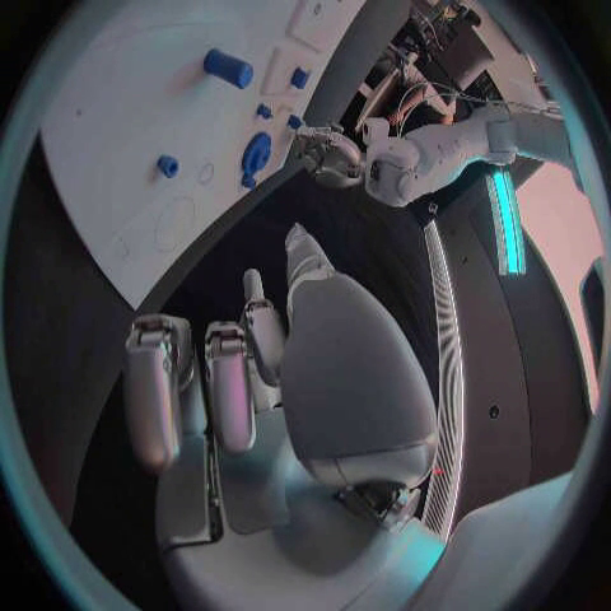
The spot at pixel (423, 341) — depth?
approximately 1.276 m

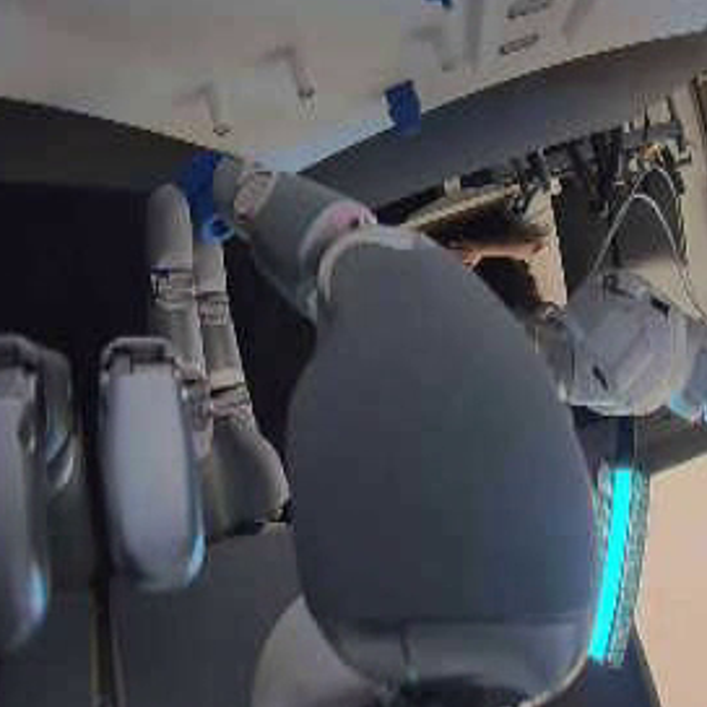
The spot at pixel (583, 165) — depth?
approximately 0.716 m

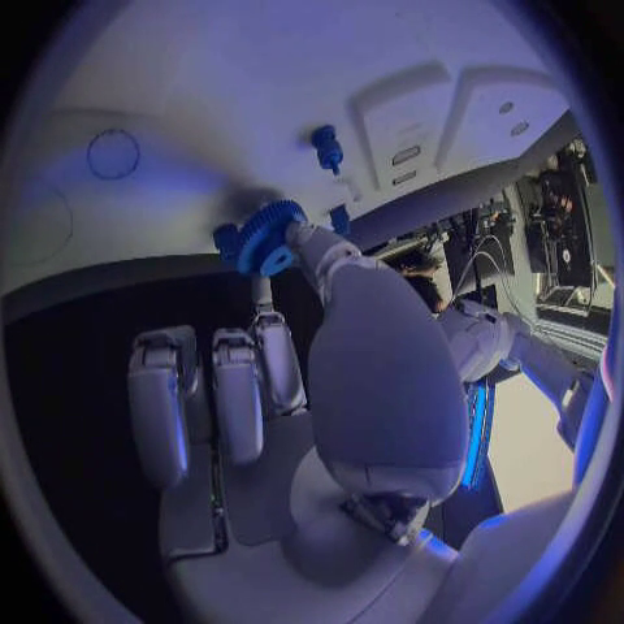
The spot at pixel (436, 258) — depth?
approximately 1.344 m

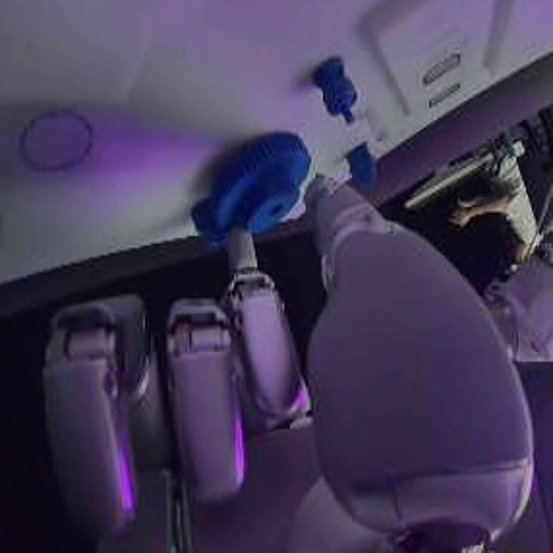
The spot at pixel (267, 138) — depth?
approximately 0.122 m

